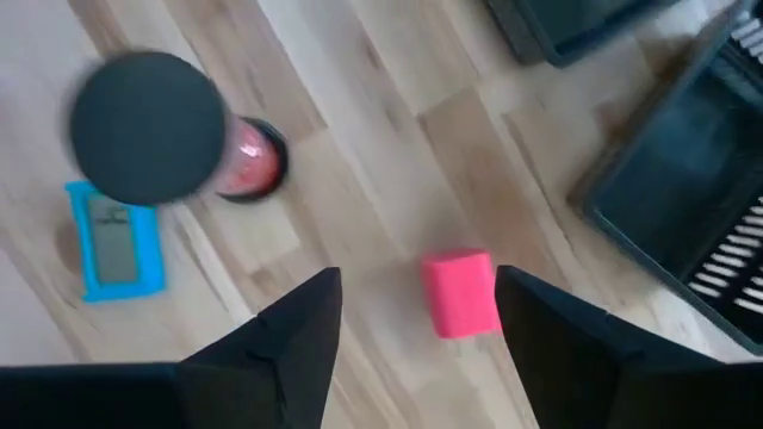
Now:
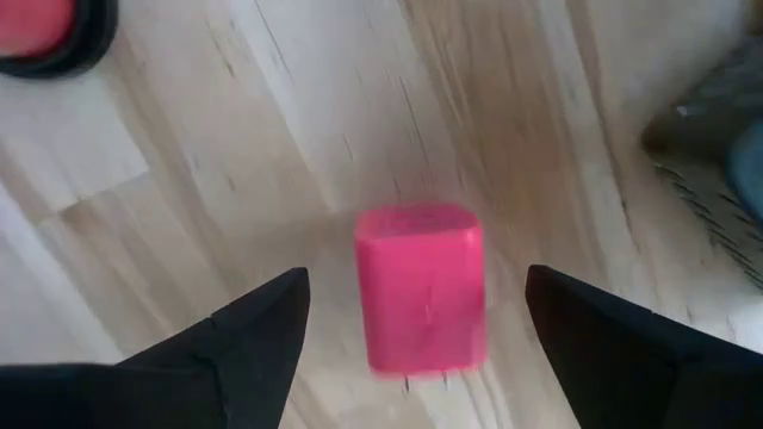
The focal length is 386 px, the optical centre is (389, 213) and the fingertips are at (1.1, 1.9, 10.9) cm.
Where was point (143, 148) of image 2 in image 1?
[298, 233]
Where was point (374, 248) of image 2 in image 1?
[438, 266]
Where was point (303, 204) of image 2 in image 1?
[387, 255]
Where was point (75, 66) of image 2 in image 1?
[270, 193]
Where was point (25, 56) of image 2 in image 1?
[250, 192]
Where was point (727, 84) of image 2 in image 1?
[597, 170]
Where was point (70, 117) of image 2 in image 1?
[261, 220]
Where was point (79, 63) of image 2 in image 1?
[269, 192]
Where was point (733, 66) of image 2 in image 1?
[602, 160]
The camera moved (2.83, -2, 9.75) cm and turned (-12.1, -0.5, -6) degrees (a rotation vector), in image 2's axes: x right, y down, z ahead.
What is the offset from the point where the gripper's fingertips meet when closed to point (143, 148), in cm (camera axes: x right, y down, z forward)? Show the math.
In image 1: (298, 233)
Lens distortion: small
Corrected for the turn = (298, 233) rotated by (12.1, 0.5, 6) degrees = (303, 141)
Shift in x = 303 - 143 = 160 px
Pixels from centre = 303 - 389 = -86 px
Depth = (focal length * move right - pixels from centre * move ahead) / shift = (386 * 2.83 - (-86) * 9.75) / 160 = (1092.38 - (-838.5)) / 160 = 1930.88 / 160 = 12.1 cm
Right of the camera = (x - centre x) * depth / focal length = (143 - 389) * 12.1 / 386 = -7.7 cm
Down from the camera = (y - centre y) * depth / focal length = (148 - 213) * 12.1 / 386 = -2.0 cm
Offset = (right, down, depth) - fingertips = (-7.7, -2.0, 12.1) - (1.1, 1.9, 10.9) = (-8.8, -3.9, 1.2) cm
Between the fingers? no
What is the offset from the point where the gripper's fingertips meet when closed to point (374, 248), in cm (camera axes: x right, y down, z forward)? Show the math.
In image 1: (438, 266)
Lens distortion: small
Corrected for the turn = (438, 266) rotated by (12.1, 0.5, 6) degrees = (440, 189)
Shift in x = 440 - 374 = 66 px
Pixels from centre = 440 - 389 = 51 px
Depth = (focal length * move right - pixels from centre * move ahead) / shift = (386 * 2.83 - 51 * 9.75) / 66 = (1092.38 - 497.25) / 66 = 595.13 / 66 = 9.0 cm
Right of the camera = (x - centre x) * depth / focal length = (374 - 389) * 9.0 / 386 = -0.3 cm
Down from the camera = (y - centre y) * depth / focal length = (248 - 213) * 9.0 / 386 = 0.8 cm
Offset = (right, down, depth) - fingertips = (-0.3, 0.8, 9.0) - (1.1, 1.9, 10.9) = (-1.4, -1.1, -1.9) cm
Between the fingers? maybe
